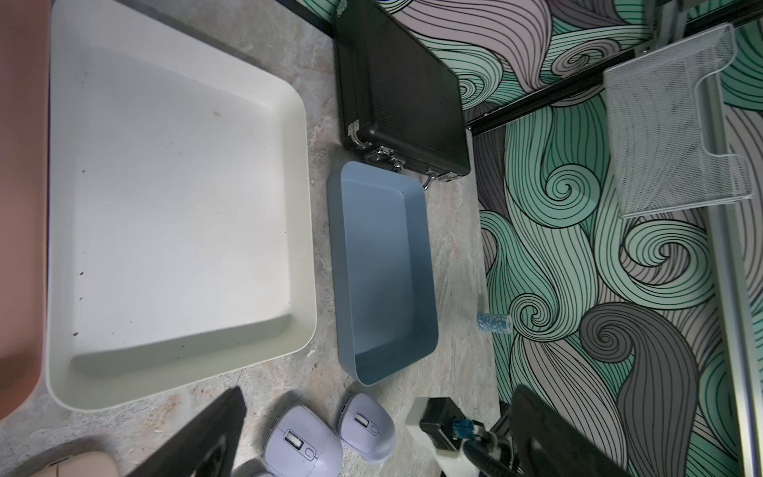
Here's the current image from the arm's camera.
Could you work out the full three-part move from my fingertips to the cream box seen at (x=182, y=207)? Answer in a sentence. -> You'd move 6.9 in left, 0.2 in up and 6.6 in forward.
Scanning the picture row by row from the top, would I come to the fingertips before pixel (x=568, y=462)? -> Yes.
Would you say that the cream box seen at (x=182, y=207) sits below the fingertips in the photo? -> No.
